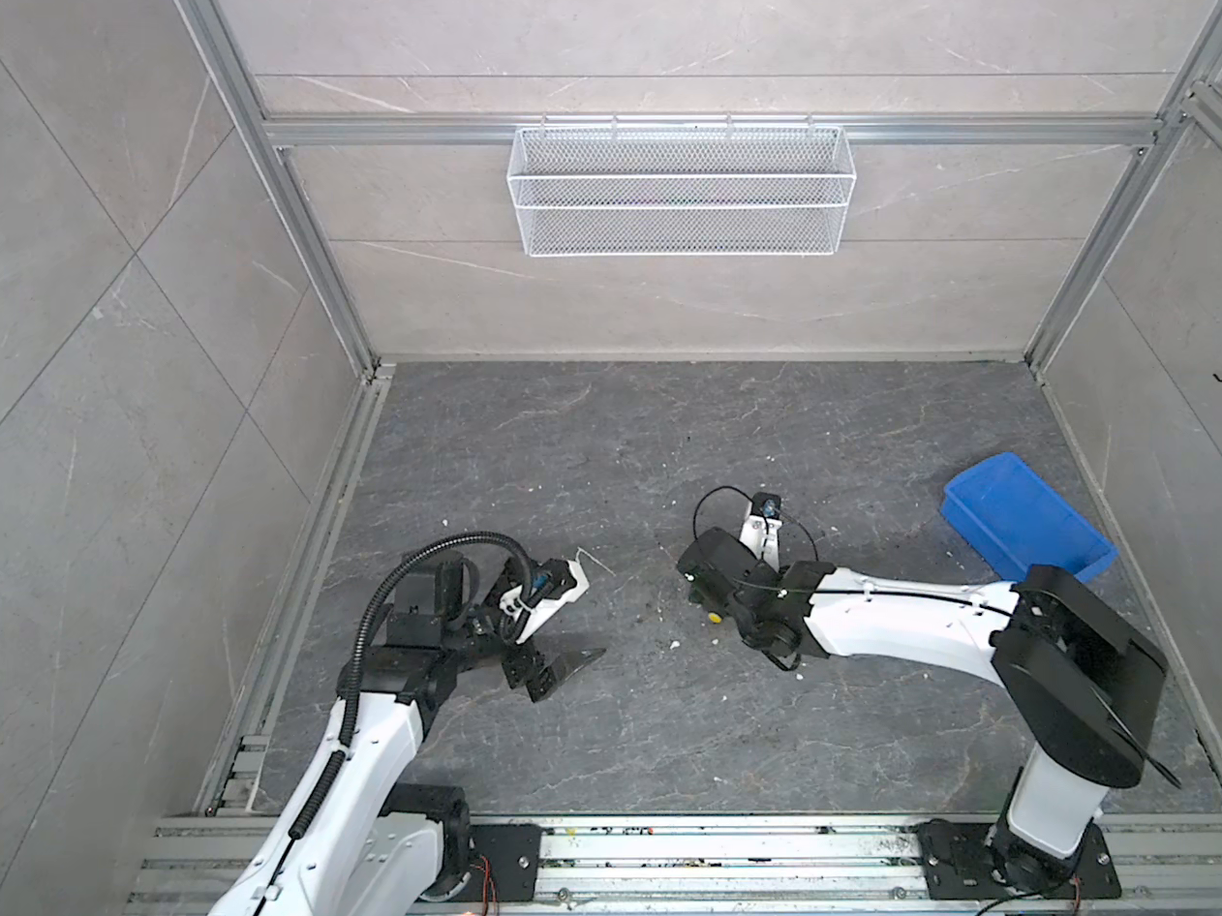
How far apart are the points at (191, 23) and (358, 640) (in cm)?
75.1
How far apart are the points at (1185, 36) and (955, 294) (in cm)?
43.8
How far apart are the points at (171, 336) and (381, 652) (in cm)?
47.0
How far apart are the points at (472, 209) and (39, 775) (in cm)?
79.8
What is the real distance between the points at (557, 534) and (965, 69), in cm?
82.2
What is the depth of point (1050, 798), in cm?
57.9
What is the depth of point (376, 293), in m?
1.168
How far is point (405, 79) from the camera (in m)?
0.901
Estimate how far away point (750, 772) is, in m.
0.809
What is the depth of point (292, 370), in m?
1.039
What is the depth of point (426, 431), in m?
1.141
